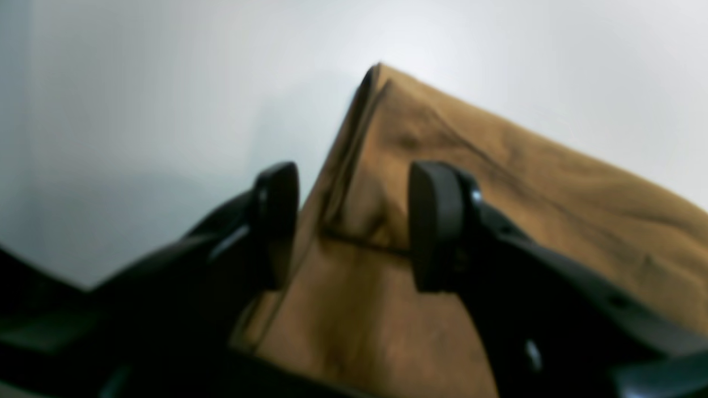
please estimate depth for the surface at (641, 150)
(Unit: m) about 0.183 metres
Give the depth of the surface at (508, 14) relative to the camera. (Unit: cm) about 17.9 centimetres
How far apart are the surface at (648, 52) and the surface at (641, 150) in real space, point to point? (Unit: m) about 0.067 metres
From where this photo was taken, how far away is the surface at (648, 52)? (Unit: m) about 0.192 metres
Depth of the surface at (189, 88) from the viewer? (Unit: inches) about 5.8 inches
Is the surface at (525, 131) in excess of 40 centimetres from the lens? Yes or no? no
